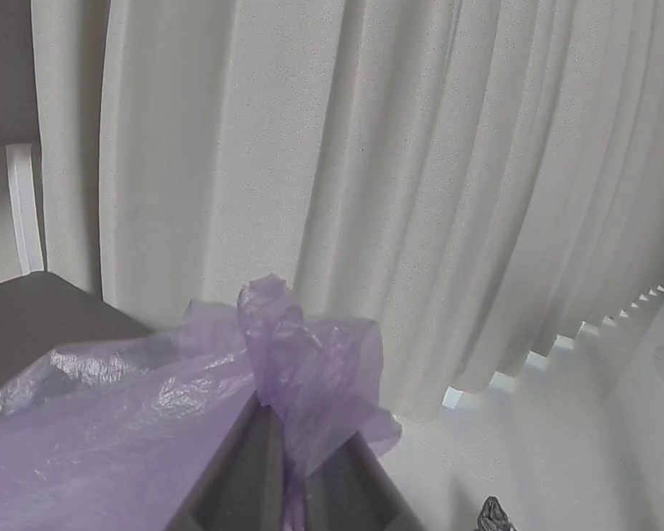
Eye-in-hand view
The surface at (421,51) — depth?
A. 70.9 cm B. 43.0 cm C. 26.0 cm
B
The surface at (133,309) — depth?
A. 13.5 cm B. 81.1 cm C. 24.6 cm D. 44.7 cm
D
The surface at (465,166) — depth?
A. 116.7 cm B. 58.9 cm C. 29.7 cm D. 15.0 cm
B
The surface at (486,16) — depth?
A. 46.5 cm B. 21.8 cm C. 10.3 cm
A
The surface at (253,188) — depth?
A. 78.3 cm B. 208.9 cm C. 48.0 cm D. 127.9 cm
C
